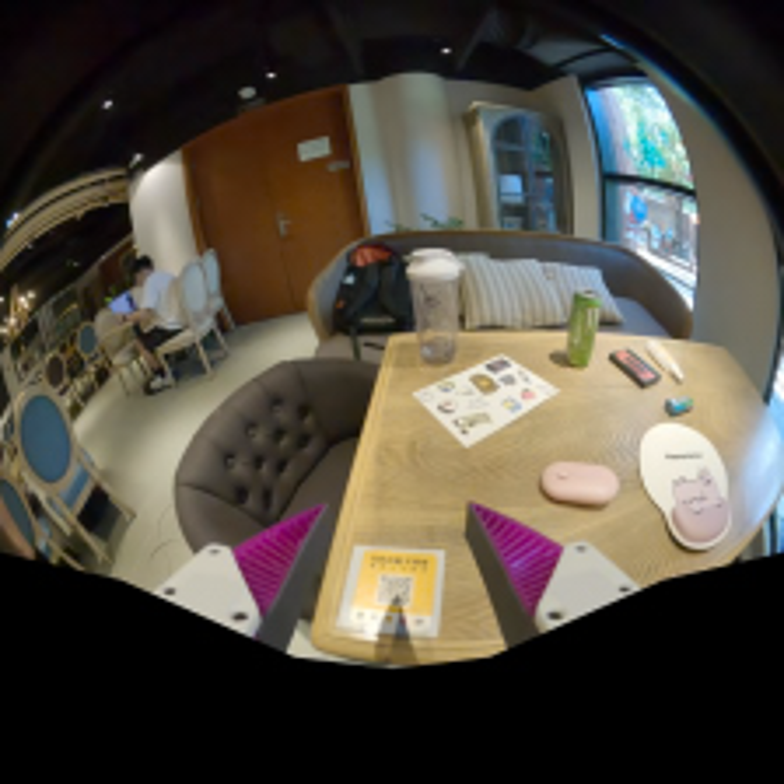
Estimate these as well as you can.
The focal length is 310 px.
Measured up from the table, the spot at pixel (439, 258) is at 20 centimetres.
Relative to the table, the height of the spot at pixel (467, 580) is 0 centimetres.
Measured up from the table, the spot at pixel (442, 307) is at 12 centimetres.
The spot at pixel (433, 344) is 5 centimetres above the table.
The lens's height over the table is 33 centimetres.
